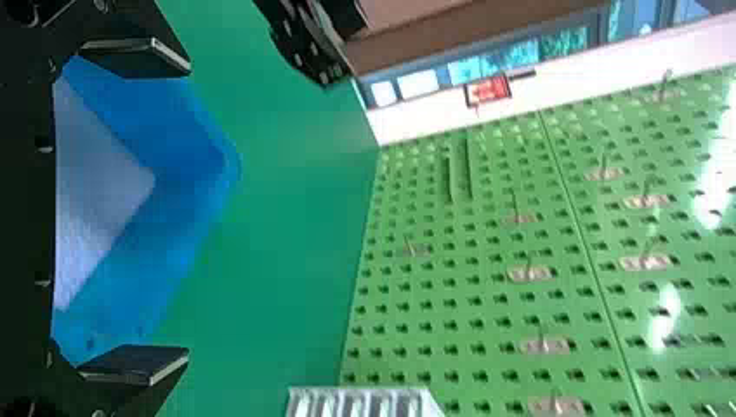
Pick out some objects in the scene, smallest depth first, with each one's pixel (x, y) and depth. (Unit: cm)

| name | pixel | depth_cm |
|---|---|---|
| metal pegboard hook | [542, 344] | 65.1 |
| metal pegboard hook | [650, 245] | 70.1 |
| green pegboard | [585, 251] | 74.4 |
| metal pegboard hook | [650, 181] | 79.4 |
| red sign | [493, 87] | 148.9 |

